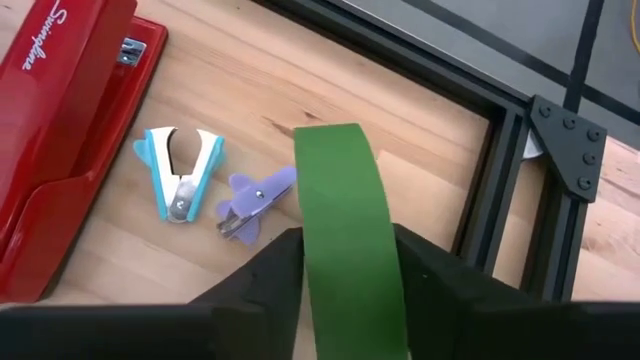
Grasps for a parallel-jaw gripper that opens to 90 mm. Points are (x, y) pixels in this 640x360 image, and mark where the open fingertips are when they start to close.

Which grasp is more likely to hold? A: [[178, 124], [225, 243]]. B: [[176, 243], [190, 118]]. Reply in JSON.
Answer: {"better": "B", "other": "slips"}

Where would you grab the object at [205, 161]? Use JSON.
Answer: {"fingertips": [[135, 214], [236, 133]]}

